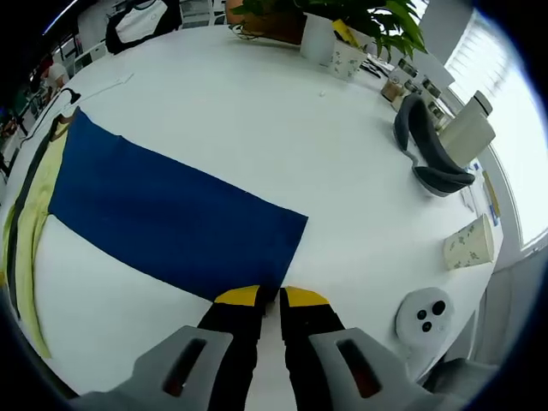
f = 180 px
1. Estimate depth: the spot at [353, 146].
20.3 centimeters
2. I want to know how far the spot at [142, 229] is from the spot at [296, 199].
13.6 centimeters
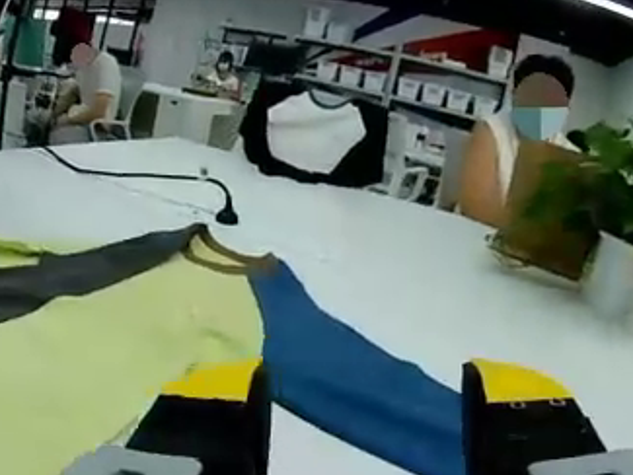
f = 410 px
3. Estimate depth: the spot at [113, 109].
221.2 centimeters
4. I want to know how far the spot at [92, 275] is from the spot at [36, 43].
186.4 centimeters
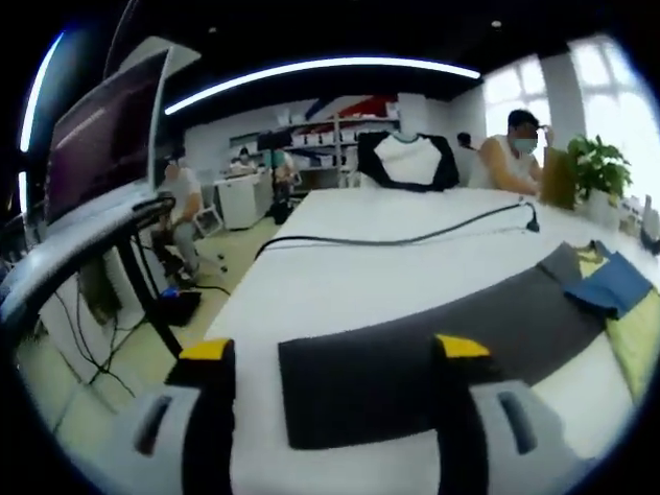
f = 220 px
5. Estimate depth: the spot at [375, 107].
417.9 centimeters
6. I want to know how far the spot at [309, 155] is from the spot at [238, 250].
322.3 centimeters
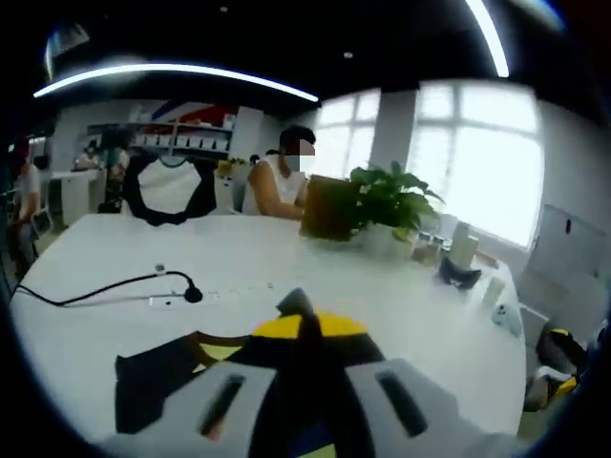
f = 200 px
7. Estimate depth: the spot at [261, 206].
104.0 centimeters
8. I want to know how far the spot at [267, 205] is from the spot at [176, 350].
88.9 centimeters
